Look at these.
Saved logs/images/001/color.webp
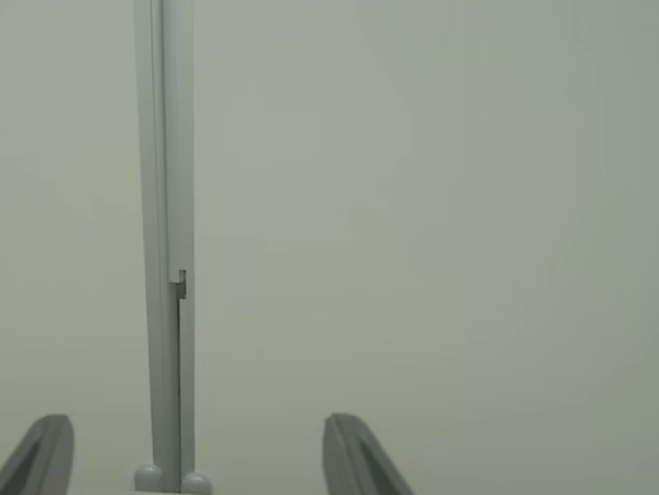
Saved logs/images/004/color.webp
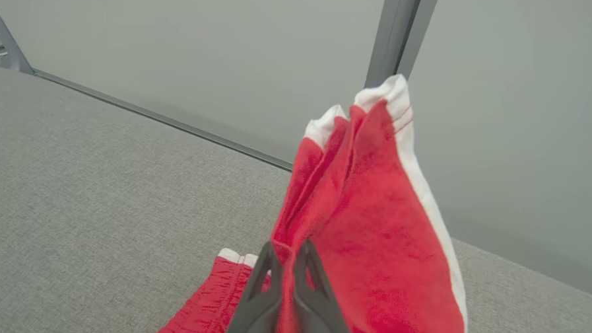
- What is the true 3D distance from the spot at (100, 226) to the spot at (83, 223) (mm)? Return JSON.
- {"estimate_mm": 15}
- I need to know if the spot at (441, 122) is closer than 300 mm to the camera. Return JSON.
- {"estimate": false}
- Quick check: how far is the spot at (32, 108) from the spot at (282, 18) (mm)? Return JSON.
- {"estimate_mm": 357}
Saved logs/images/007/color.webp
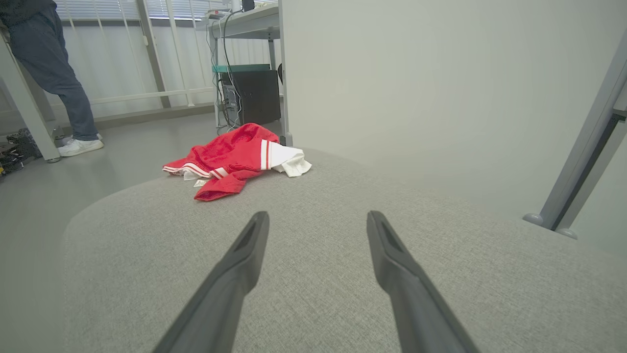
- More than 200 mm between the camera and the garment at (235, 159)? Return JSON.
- {"estimate": true}
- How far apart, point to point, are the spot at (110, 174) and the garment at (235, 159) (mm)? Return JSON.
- {"estimate_mm": 1337}
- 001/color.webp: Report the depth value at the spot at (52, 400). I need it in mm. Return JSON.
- {"estimate_mm": 749}
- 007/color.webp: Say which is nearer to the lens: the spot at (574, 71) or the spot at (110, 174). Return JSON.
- {"estimate": "spot at (574, 71)"}
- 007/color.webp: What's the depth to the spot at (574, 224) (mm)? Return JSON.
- {"estimate_mm": 495}
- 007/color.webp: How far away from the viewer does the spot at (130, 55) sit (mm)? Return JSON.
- {"estimate_mm": 1957}
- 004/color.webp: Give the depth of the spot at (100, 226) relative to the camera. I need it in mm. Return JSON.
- {"estimate_mm": 245}
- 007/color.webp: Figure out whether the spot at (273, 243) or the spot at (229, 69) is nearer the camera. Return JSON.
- {"estimate": "spot at (273, 243)"}
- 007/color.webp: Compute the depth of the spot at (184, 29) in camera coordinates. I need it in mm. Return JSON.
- {"estimate_mm": 2080}
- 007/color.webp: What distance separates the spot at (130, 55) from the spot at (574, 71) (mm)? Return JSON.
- {"estimate_mm": 2702}
